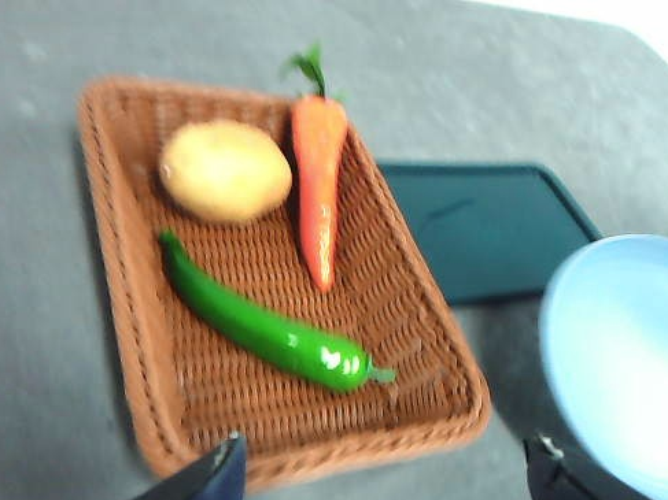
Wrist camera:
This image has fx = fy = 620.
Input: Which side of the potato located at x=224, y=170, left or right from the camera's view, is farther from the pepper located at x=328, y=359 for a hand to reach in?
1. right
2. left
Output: 2
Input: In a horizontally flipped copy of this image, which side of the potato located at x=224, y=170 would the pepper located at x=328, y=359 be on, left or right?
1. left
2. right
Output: 1
